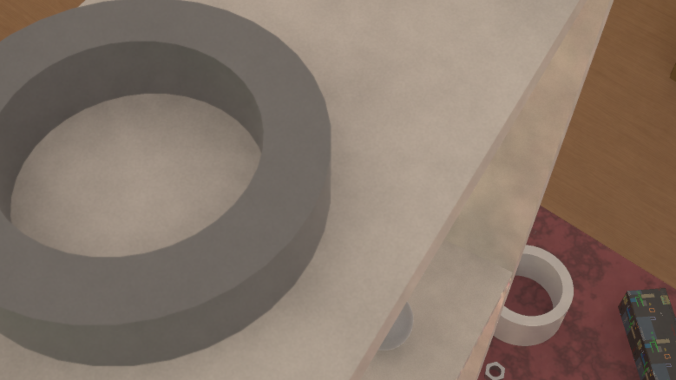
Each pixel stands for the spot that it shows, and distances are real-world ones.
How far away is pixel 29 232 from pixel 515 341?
75.3 cm

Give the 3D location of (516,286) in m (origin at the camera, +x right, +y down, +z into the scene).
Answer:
(0.202, 0.109, 0.984)

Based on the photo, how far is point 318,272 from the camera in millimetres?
246

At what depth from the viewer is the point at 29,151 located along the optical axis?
10.56 inches

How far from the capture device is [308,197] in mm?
232

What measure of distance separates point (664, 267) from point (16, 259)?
6.263 feet

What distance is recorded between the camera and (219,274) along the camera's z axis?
21.8 cm

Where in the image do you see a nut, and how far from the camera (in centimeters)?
[497, 368], 92.1 centimeters

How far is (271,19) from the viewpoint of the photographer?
0.30 m

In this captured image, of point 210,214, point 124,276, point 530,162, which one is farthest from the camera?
point 530,162

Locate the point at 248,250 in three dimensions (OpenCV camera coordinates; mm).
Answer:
(-23, 15, 222)

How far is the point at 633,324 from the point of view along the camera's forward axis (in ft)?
3.04

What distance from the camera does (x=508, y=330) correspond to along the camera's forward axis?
3.027 ft

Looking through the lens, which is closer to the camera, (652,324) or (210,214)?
(210,214)

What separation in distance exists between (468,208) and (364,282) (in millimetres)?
350

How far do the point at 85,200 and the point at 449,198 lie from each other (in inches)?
4.27

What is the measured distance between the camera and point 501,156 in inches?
20.76
